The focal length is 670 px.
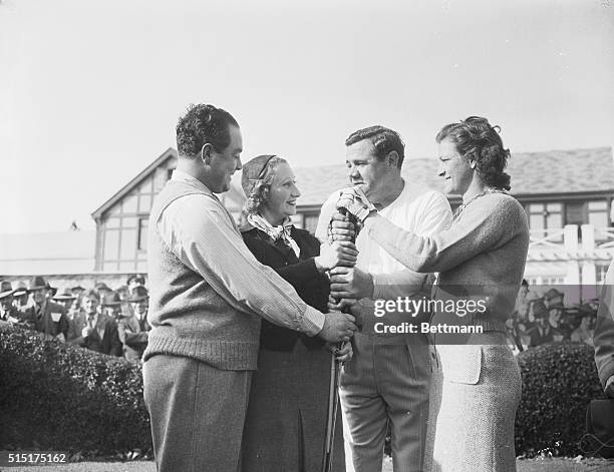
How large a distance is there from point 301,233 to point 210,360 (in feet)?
2.43

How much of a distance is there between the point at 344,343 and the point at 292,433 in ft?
1.18

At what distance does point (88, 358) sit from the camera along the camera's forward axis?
3.76 m

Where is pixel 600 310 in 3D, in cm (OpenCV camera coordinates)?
(124, 31, 283)

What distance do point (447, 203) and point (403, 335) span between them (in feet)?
1.72

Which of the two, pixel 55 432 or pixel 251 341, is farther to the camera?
pixel 55 432

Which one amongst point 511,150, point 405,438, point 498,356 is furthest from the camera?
point 511,150

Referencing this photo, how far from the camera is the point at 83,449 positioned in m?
3.59

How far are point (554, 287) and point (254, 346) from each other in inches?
74.6

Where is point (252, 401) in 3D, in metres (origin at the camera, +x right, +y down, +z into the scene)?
(-0.19, 0.57, 2.31)

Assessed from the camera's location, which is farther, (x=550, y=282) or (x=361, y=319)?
(x=550, y=282)

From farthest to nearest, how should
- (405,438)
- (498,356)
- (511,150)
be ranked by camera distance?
(511,150)
(405,438)
(498,356)

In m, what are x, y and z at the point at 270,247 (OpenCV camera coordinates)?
(-0.13, 0.04, 2.45)

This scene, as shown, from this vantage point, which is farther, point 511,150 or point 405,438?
point 511,150

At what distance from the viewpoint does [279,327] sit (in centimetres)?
235

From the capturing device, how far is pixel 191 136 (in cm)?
220

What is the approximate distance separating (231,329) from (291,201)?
669 mm

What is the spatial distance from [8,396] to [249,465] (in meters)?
1.83

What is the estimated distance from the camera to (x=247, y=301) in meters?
2.03

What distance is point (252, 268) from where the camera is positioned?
2047mm

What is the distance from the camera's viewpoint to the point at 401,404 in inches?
96.9

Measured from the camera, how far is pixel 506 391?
1.95m

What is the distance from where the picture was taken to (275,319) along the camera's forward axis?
6.75 feet
